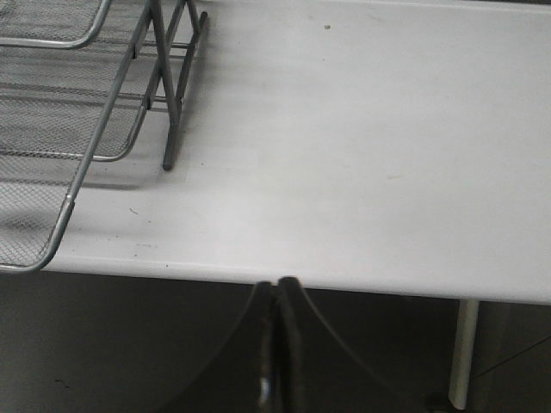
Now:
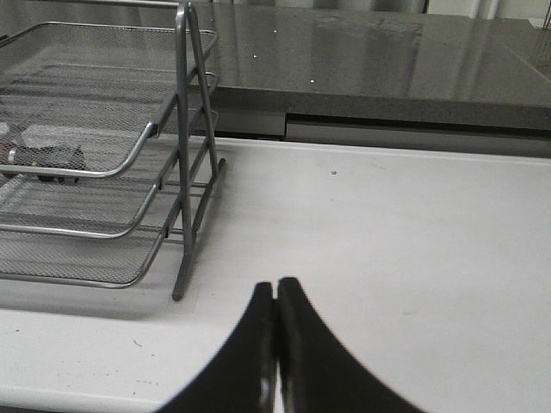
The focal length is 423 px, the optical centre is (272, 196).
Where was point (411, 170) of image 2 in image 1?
[412, 22]
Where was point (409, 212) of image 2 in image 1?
[404, 72]
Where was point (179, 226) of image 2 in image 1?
[162, 94]
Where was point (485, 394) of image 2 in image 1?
[456, 249]
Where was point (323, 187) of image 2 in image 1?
[314, 44]
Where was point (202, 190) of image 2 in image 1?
[184, 51]
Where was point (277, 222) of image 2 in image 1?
[265, 86]
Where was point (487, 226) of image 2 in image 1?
[483, 86]
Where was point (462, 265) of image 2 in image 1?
[451, 128]
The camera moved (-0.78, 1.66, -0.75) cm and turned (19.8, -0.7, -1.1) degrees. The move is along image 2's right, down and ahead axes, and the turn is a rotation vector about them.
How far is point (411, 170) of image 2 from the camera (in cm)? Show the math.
Match in image 1: (412, 22)
Lens distortion: small
Without the rotation = (412, 22) rotated by (-19.8, 0.7, 1.1) degrees = (409, 179)
Shift in y = 179 - 170 = 9 px, too small to triangulate
Depth ≈ 67.0 cm
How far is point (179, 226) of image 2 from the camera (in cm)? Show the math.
Match in image 1: (162, 94)
Lens distortion: small
Without the rotation = (162, 94) rotated by (-19.8, 0.7, 1.1) degrees = (171, 240)
Shift in y = 240 - 226 = 14 px
Pixels from centre = 240 - 196 = 44 px
Depth = (focal length * move down - pixels from centre * move ahead) / shift = (423 * 1.66 - 44 * (-0.75)) / 14 = (702.18 - (-33)) / 14 = 735.18 / 14 = 52.5 cm
